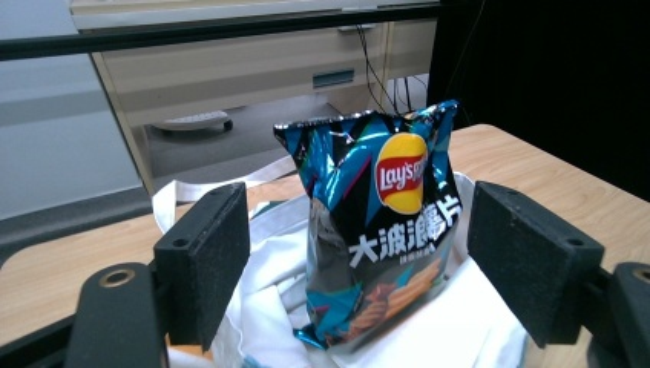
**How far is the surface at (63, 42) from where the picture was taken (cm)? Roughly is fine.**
77 centimetres

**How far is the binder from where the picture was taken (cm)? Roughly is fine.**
Not found

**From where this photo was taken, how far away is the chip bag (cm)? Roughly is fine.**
23 centimetres

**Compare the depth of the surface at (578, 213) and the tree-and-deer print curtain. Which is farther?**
Not in the image

